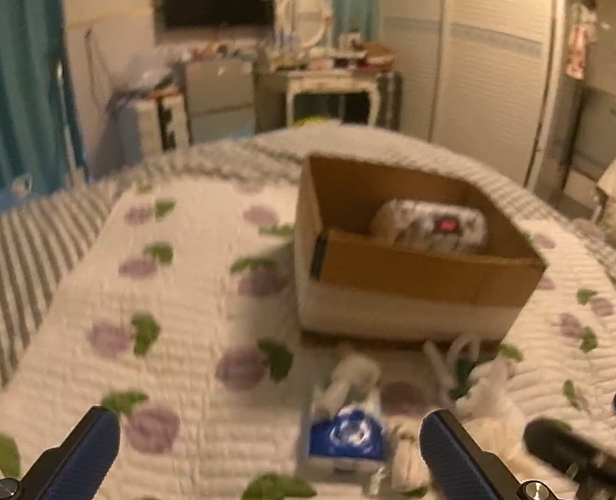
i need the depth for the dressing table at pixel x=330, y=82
84.8 inches

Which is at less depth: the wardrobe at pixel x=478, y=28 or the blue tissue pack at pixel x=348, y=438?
The blue tissue pack

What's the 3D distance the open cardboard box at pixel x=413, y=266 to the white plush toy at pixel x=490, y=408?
5.0 inches

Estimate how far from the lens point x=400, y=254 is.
10.1 inches

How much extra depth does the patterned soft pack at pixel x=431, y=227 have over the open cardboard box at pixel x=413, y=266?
4.2 inches

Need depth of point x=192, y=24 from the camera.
71.1 inches

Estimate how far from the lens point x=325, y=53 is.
89.7 inches

